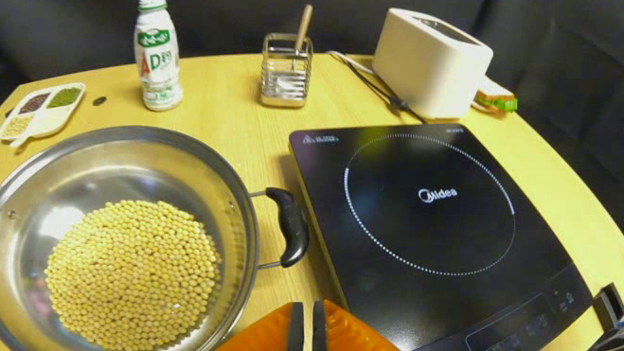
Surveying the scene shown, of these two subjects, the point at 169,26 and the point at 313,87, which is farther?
the point at 313,87

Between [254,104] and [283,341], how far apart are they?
43.9cm

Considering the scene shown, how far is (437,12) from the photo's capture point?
0.768m

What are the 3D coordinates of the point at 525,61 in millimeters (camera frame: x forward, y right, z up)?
(722, 685, 408)

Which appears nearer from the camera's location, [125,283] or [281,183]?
[125,283]

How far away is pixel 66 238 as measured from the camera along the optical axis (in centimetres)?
23.7

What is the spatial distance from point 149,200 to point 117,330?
16.1cm

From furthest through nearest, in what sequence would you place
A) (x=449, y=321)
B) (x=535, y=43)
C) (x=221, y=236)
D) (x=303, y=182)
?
(x=535, y=43), (x=303, y=182), (x=221, y=236), (x=449, y=321)

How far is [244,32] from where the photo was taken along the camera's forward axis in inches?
25.59

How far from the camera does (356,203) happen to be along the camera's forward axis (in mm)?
283

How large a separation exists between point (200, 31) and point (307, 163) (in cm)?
53.9

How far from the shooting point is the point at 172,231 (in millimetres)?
275

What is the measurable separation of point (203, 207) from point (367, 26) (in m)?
0.735

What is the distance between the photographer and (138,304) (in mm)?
213

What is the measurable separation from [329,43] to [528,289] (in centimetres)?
77.0

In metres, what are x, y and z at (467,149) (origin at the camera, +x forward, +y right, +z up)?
(0.364, 0.206, 0.039)

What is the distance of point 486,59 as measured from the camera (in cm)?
39.8

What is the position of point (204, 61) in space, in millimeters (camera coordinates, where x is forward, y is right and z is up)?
(592, -237, 285)

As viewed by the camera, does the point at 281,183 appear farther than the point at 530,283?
Yes

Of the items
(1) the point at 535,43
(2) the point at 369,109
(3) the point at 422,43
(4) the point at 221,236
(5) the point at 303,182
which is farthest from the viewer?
(1) the point at 535,43

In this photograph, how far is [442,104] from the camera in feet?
1.512

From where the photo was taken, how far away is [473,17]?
814mm

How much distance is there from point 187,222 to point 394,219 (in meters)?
0.202
